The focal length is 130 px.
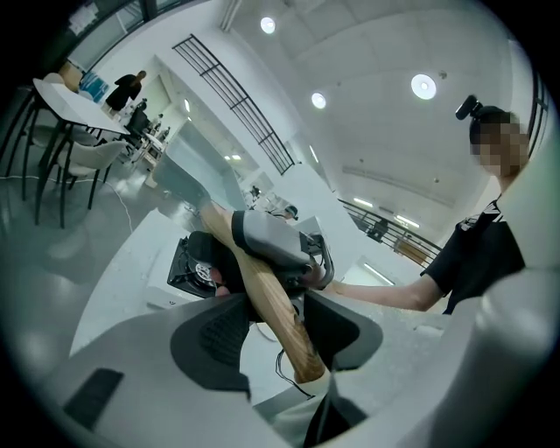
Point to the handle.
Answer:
(276, 306)

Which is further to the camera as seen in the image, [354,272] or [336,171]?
[336,171]

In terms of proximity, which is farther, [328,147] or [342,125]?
[328,147]

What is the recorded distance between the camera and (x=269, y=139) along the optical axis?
4.356 meters

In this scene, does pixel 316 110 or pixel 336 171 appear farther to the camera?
pixel 336 171

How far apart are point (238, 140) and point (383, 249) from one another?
5510 mm

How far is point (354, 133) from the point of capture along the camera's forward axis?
4.203 metres

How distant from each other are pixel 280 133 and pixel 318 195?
3062 mm

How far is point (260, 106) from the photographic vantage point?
3638 mm

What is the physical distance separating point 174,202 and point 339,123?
619.2 cm

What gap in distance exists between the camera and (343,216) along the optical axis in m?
2.767

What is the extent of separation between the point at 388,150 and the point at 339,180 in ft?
10.721

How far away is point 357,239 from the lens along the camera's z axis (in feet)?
7.785

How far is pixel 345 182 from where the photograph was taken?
689.5cm

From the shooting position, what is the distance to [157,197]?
1955 mm

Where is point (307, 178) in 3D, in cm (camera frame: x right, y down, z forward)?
(92.0, -153.9, 410.0)

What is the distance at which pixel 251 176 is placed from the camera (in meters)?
4.440

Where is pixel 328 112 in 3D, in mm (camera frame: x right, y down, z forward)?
(1948, -4501, 4095)
